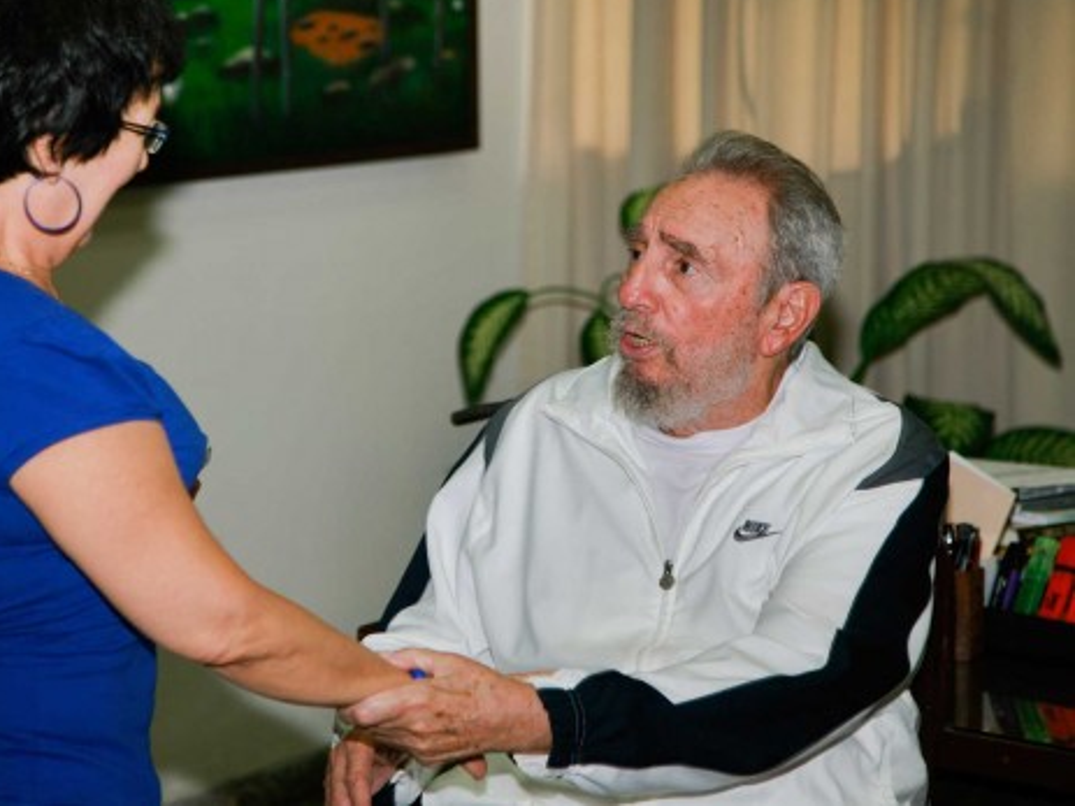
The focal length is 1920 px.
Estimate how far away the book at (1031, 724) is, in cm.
268.0
